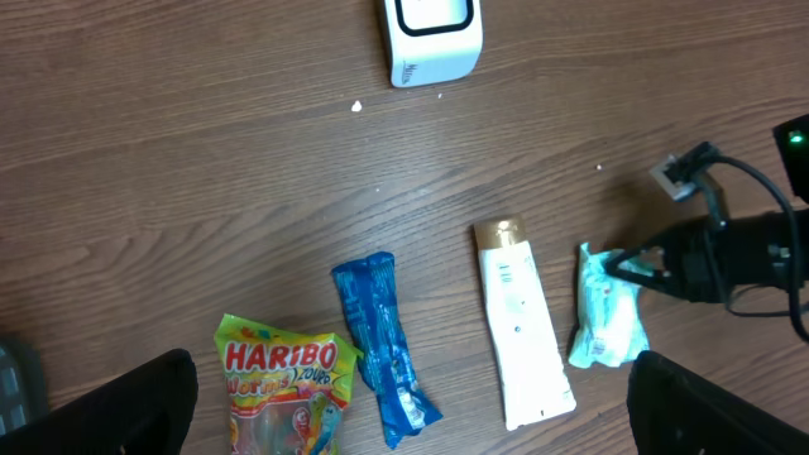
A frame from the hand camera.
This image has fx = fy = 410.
- How about the white tube, does it exceed 0.032m across? (Y/N)
- Y.
- how long the white tube is? [m]
- 0.214m.
- What is the distance between the white tube located at column 537, row 393 and the packet located at column 287, row 368, measured point to point? [m]
- 0.247m.
- The packet located at column 287, row 368 — depth? [m]
- 0.363m.
